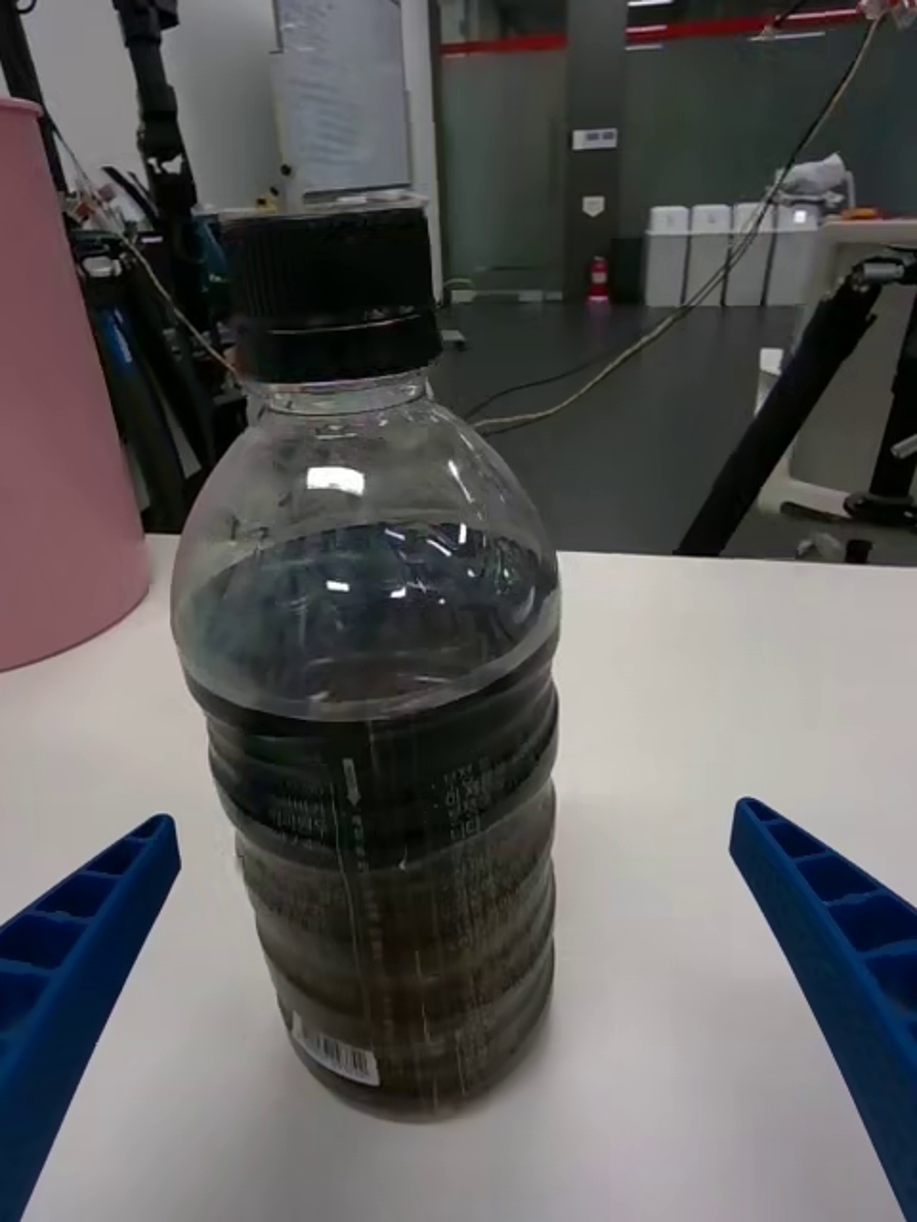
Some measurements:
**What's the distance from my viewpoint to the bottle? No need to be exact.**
Approximately 11 centimetres.

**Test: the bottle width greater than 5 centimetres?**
Yes.

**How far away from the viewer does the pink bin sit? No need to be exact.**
Approximately 34 centimetres.

